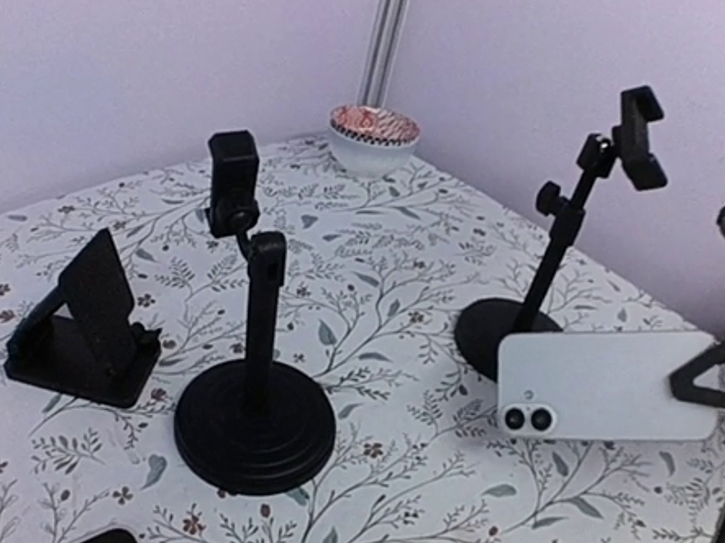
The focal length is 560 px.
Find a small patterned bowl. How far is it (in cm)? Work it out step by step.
Pixel: (371, 140)
Edge pixels: (332, 137), (413, 146)
Apparent size = √((413 − 332)² + (146 − 137)²) = 81 px
Real size ≈ 10.2 cm
Depth = focal length × real size / apparent size = 560 × 10.2 / 81 = 70.5 cm
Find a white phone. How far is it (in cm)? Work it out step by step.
Pixel: (568, 386)
Edge pixels: (607, 333), (607, 440)
Apparent size = 440 − 333 = 107 px
Real size ≈ 6.9 cm
Depth = focal length × real size / apparent size = 560 × 6.9 / 107 = 36.1 cm
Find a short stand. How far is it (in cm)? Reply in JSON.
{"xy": [54, 353], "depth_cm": 35.4}
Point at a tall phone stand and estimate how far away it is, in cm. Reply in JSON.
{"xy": [255, 427], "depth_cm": 34.8}
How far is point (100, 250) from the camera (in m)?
0.325
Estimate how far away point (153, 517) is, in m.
0.295
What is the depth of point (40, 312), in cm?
32.6
